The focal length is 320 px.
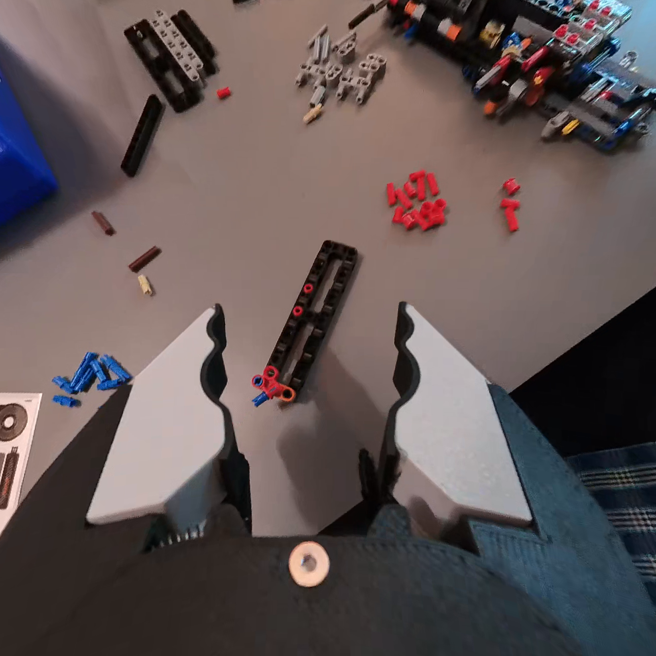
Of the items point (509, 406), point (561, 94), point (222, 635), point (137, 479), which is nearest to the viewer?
point (222, 635)

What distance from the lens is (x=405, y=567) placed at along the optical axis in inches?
1.89

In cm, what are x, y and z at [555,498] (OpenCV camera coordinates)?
(4.3, 3.3, 6.3)

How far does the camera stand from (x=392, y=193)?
22.0cm

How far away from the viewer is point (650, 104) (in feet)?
0.691

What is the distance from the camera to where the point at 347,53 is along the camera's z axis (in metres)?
0.254

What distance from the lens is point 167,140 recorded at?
0.828 ft

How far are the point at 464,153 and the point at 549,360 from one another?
0.148 m

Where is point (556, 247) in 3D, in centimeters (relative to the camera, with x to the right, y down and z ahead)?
(13.8, -4.8, 20.8)

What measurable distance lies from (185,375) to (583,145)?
282 mm

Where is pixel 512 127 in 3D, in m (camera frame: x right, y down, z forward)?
(0.125, -0.136, 0.235)

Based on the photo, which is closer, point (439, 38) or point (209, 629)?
point (209, 629)

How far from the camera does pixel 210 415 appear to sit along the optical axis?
0.252 feet

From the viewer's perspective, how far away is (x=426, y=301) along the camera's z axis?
0.203 meters

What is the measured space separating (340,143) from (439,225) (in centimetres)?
9.5

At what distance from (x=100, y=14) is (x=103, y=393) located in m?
0.354

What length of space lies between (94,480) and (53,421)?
18.6cm

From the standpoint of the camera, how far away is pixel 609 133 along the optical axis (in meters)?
0.214

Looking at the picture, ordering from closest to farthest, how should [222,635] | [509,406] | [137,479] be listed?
[222,635] → [137,479] → [509,406]

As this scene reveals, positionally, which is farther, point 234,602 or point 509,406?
point 509,406

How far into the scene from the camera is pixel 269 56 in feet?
0.886

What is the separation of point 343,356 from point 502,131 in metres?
0.191
